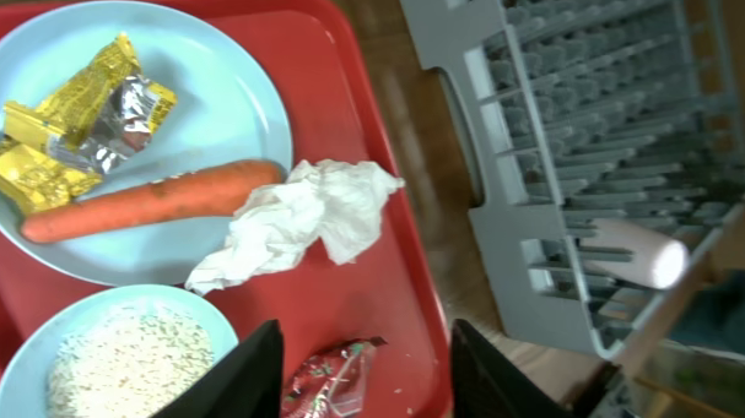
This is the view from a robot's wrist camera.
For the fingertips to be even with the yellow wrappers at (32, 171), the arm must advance 0.14 m.
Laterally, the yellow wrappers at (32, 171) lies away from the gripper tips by 0.19 m left.
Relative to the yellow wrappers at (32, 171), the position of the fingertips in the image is lower.
